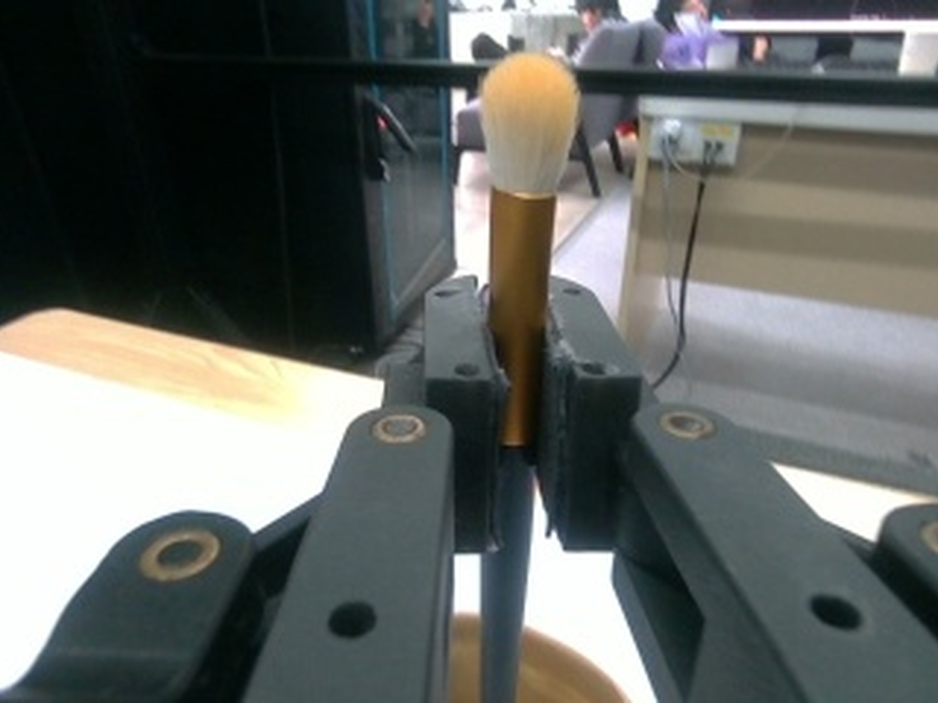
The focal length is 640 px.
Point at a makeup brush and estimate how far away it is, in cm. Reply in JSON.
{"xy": [532, 98], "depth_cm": 8.6}
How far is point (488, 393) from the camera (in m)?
0.09
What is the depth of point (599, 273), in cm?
230.6
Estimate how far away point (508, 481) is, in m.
0.11
